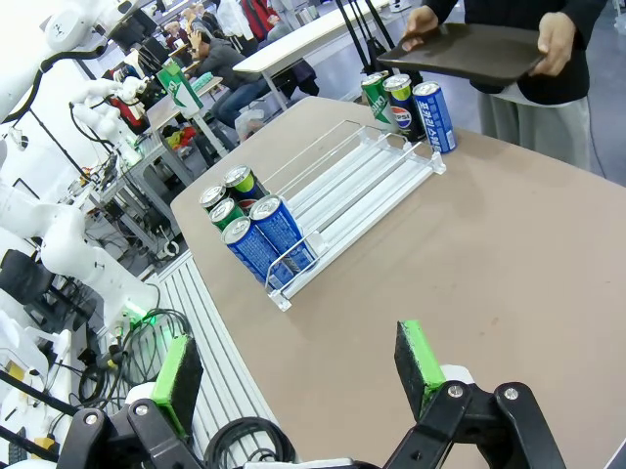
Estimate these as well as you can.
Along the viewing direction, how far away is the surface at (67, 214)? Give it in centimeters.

76.2 cm

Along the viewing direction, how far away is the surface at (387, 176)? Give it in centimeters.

65.1 cm

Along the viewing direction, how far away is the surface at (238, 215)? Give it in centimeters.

56.2 cm

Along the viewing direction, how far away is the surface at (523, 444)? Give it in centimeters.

7.2 cm

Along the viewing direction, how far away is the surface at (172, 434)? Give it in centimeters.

8.3 cm

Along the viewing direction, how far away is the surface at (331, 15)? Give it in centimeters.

228.6 cm

